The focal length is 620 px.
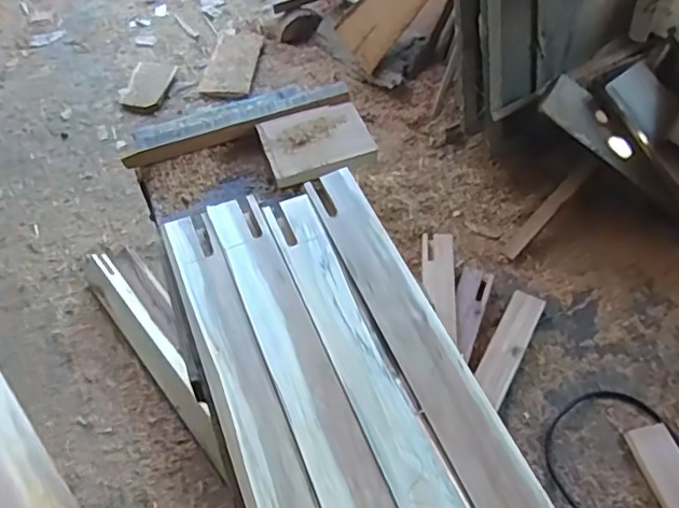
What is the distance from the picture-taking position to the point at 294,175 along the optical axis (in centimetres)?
79.4

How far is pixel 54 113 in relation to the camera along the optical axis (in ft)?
5.540

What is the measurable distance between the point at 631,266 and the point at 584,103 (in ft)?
1.150

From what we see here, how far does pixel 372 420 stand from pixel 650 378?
766 mm

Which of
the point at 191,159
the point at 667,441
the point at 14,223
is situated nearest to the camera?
the point at 191,159

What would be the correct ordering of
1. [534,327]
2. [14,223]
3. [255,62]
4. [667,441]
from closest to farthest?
[667,441] → [534,327] → [14,223] → [255,62]

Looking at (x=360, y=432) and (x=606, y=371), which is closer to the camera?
(x=360, y=432)

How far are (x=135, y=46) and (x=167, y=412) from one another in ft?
3.961

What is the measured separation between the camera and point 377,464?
55.7 cm

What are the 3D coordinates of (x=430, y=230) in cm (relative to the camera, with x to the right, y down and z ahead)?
(19.9, -5.1, 134.7)

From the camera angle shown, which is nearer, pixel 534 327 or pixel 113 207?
pixel 534 327

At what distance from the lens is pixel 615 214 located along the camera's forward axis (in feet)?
4.257

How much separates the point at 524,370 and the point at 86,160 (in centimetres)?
117.7

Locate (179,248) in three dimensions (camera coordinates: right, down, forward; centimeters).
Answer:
(-19.0, -0.7, 73.0)

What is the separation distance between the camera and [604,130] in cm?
126.1

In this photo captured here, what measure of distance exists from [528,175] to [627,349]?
43.9 centimetres

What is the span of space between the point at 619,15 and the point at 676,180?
0.391 metres

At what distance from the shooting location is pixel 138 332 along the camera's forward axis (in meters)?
1.213

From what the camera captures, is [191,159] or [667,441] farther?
[667,441]

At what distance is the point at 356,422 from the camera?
1.911 ft

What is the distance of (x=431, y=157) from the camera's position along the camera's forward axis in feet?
4.857

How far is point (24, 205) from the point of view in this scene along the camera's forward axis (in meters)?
1.520

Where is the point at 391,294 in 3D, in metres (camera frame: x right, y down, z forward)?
(0.057, 0.044, 0.668)
